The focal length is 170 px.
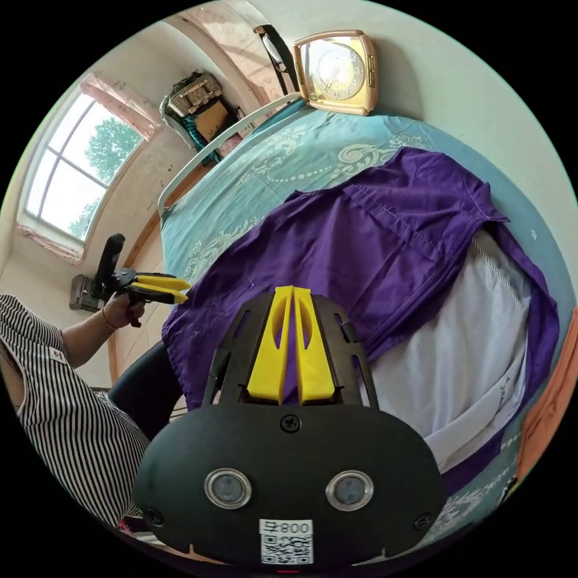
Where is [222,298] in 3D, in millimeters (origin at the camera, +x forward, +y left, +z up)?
(364, 156, -9)

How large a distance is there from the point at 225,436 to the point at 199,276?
0.466 meters

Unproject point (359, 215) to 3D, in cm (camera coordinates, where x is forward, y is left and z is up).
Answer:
(28.5, -13.0, 15.1)

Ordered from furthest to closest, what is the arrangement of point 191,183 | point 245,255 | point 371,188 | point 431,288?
point 191,183, point 245,255, point 371,188, point 431,288

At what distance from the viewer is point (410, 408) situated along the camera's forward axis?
0.178m

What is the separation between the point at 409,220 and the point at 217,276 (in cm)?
41.4

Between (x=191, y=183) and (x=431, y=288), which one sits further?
(x=191, y=183)

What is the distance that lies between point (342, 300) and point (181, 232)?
0.637 metres

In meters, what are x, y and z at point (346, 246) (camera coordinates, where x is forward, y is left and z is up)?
(0.284, -0.098, 0.086)

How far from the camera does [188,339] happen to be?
1.218 feet

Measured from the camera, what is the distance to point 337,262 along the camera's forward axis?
0.282m

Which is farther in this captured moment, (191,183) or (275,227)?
(191,183)

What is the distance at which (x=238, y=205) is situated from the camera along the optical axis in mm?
457

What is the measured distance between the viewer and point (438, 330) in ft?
0.638

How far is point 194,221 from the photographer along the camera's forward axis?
528mm

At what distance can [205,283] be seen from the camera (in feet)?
1.232

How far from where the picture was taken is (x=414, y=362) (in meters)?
0.197

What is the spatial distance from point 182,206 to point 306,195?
0.643 metres

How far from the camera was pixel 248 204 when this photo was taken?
0.439m

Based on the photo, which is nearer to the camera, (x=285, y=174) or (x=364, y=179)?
(x=364, y=179)

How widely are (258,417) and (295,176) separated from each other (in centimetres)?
51.4

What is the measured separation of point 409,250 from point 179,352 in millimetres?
559

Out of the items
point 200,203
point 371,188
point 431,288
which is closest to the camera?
point 431,288
